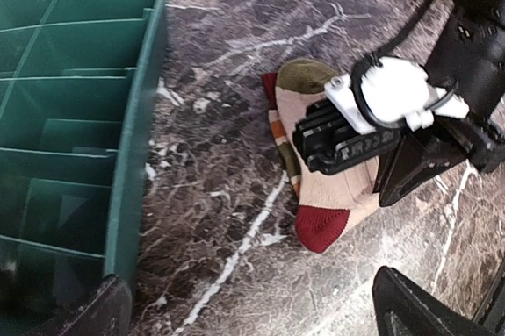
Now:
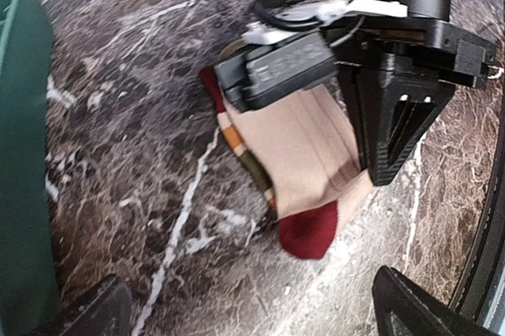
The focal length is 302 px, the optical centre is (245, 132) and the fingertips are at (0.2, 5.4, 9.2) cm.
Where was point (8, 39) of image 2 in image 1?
[154, 37]
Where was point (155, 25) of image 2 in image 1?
[258, 53]
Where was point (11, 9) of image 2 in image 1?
[156, 12]
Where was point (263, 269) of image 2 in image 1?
[319, 270]
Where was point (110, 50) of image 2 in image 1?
[218, 66]
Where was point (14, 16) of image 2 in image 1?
[158, 18]
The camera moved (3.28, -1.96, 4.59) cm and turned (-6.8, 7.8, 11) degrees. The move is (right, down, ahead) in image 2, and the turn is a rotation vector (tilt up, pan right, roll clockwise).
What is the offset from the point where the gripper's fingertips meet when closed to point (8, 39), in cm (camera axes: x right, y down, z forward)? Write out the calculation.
In image 1: (154, 37)
Lens distortion: too large to triangulate
Depth by eye: about 13.0 cm
Right of the camera: about -13.6 cm
Down from the camera: about -5.3 cm
Offset = (right, down, depth) - fingertips = (-13.6, -5.3, 13.0) - (0.2, 5.4, 9.2) = (-13.8, -10.7, 3.8) cm
Would the fingertips close on that exact spot? no
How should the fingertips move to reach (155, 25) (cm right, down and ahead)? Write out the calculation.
In image 1: (258, 53)
Lens distortion: too large to triangulate
Depth by eye: about 24.2 cm
Right of the camera: about -7.8 cm
Down from the camera: about -9.3 cm
Offset = (right, down, depth) - fingertips = (-7.8, -9.3, 24.2) - (0.2, 5.4, 9.2) = (-8.0, -14.7, 15.0) cm
Would the fingertips close on that exact spot? no
